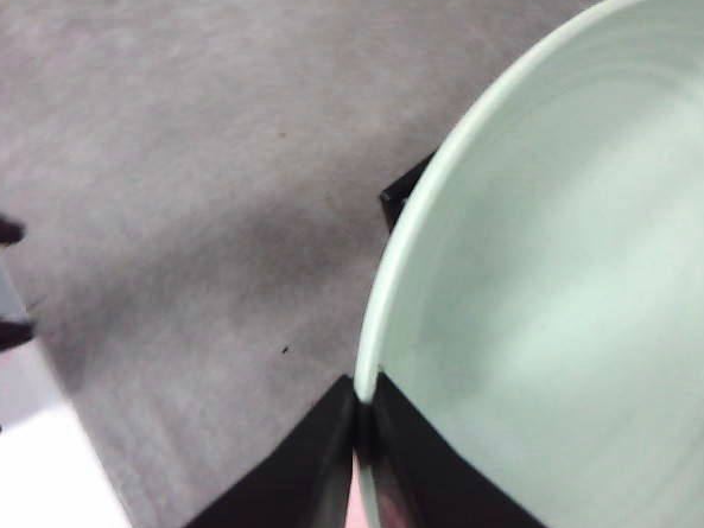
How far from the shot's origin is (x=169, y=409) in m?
0.39

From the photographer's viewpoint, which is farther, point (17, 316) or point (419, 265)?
point (17, 316)

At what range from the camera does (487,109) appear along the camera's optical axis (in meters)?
0.10

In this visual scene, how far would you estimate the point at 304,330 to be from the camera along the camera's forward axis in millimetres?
387

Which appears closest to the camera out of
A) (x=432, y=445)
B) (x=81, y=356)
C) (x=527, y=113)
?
(x=432, y=445)

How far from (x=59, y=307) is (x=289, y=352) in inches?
7.50

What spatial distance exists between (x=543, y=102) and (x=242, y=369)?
0.31 metres

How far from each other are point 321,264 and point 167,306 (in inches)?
4.80

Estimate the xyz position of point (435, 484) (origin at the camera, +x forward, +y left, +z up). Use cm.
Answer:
(7.7, -1.2, -3.2)

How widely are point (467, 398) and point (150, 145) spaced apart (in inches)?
15.42

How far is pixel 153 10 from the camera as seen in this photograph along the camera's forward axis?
1.636 ft

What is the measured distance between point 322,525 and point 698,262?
0.524ft

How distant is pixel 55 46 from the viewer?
1.665 ft

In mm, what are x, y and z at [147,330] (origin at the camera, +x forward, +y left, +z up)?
(408, 154, -50)

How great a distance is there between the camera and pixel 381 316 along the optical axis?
0.348ft

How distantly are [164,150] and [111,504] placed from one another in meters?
0.27

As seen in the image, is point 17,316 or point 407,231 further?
point 17,316

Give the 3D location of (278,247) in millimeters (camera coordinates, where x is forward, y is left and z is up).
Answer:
(410, 56, 13)

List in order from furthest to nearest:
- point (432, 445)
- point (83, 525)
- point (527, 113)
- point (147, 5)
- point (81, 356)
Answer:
point (147, 5)
point (81, 356)
point (83, 525)
point (527, 113)
point (432, 445)

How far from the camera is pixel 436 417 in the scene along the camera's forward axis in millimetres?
147

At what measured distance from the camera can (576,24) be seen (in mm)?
105

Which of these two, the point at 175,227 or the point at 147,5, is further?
the point at 147,5

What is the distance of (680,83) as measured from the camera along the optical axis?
14.3 centimetres
